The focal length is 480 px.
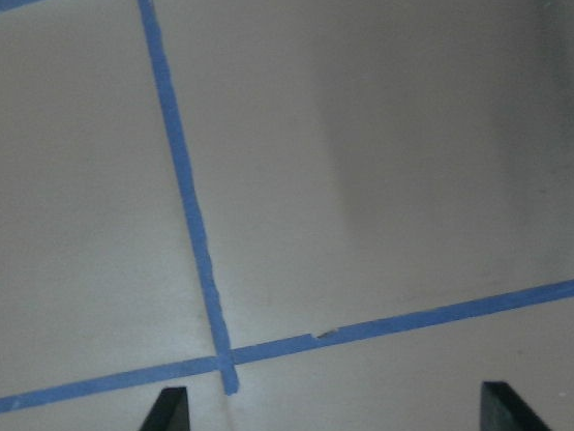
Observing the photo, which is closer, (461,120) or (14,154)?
(461,120)

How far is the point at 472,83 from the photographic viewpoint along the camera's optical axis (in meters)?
0.27

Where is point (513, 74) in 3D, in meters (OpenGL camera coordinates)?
(0.127, 0.079, -0.268)

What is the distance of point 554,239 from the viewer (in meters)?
0.27

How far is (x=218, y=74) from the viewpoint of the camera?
0.28m

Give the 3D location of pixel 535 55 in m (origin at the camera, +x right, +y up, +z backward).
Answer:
(0.138, 0.089, -0.266)

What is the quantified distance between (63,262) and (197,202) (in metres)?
0.09

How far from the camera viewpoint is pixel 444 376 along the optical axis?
284 mm

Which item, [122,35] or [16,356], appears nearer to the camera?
[122,35]

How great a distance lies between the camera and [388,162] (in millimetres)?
278

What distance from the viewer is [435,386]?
0.936 feet

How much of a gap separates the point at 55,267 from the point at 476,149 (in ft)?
0.86

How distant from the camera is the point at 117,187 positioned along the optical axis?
292 mm

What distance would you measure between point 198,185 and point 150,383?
12.7 cm

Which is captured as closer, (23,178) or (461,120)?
(461,120)

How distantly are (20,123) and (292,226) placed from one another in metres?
0.18

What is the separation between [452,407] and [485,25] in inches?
8.75

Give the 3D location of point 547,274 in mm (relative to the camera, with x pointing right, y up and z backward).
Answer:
(151, -34, -275)

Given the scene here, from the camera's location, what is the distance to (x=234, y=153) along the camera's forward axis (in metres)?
0.28

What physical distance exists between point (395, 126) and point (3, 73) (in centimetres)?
23.6

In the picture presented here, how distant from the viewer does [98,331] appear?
30.0 cm
